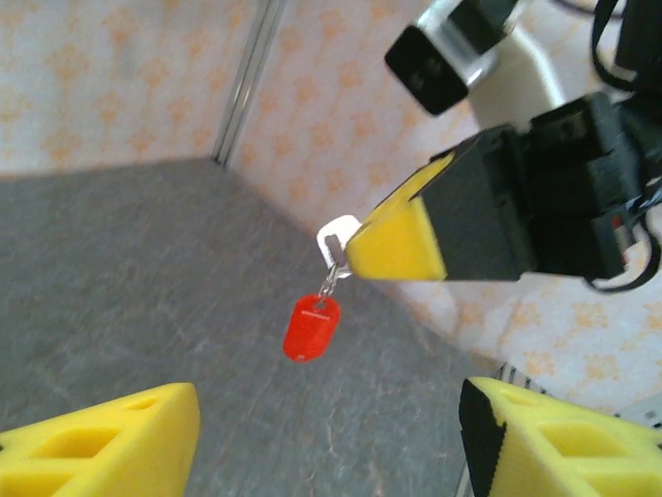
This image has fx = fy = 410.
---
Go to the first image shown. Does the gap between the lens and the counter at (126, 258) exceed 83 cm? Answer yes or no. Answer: no
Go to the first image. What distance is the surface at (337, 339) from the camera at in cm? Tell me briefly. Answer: I'd say 59.3 cm.
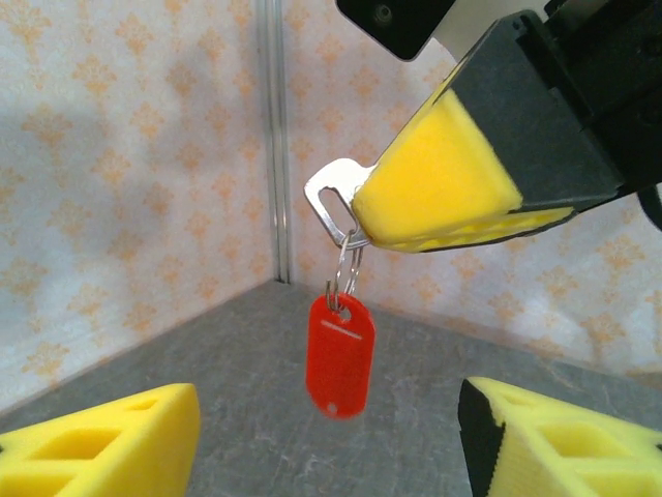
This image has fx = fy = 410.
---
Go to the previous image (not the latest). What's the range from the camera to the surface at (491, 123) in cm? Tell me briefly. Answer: The camera is 20.4 cm from the surface at (491, 123).
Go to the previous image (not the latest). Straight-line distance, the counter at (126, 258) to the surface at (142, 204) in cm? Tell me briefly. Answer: About 14.0 cm, straight-line.
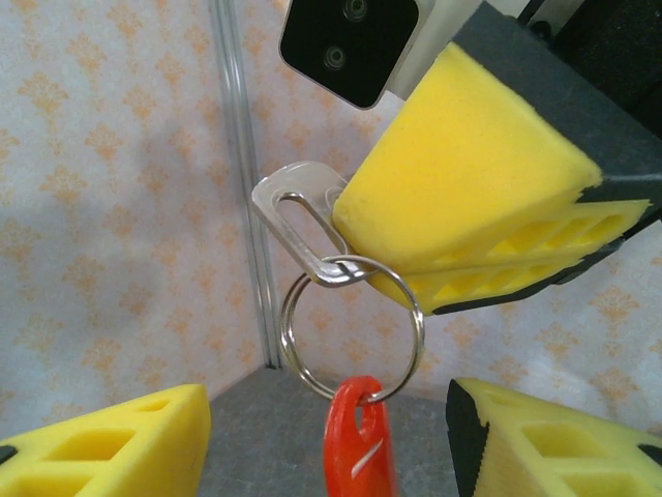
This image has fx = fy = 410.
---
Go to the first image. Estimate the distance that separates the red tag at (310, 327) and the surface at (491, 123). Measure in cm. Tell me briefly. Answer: They're about 13.5 cm apart.
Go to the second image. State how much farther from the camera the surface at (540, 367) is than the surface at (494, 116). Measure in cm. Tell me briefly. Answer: Roughly 48.8 cm.
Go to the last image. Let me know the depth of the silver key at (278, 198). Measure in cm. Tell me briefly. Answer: The silver key at (278, 198) sits about 6.8 cm away.
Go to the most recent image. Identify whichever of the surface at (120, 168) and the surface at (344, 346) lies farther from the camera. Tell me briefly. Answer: My answer is the surface at (344, 346).
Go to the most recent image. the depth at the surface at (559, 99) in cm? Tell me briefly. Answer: Roughly 7.2 cm from the viewpoint.
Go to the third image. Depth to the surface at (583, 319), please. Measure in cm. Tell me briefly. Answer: Roughly 59.4 cm from the viewpoint.
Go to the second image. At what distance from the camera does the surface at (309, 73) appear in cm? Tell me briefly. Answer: It's 78.6 cm away.
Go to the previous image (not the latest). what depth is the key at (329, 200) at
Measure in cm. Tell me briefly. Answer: It's about 11.1 cm away.
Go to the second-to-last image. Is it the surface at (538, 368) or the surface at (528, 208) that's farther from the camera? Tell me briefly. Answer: I'd go with the surface at (538, 368).
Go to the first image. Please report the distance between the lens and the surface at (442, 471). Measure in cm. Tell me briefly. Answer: 48.8 cm, roughly.
